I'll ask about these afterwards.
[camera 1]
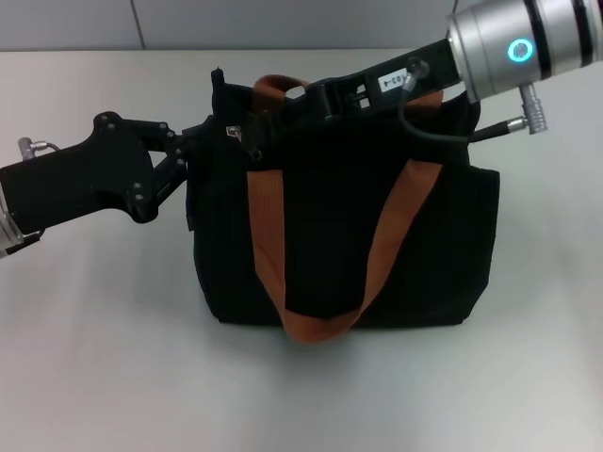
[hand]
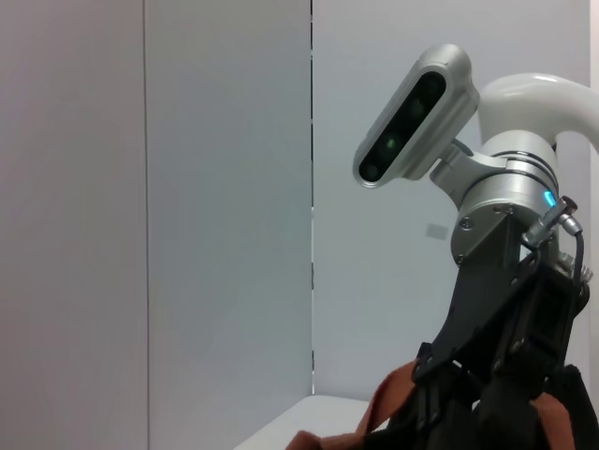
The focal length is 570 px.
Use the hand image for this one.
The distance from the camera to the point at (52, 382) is 0.483 m.
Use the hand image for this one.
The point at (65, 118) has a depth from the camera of 0.493 m.
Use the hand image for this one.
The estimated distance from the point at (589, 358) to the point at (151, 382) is 0.586 m.
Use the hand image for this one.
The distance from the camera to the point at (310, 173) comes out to 0.932 m.
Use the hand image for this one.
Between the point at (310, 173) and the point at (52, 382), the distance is 0.549 m.
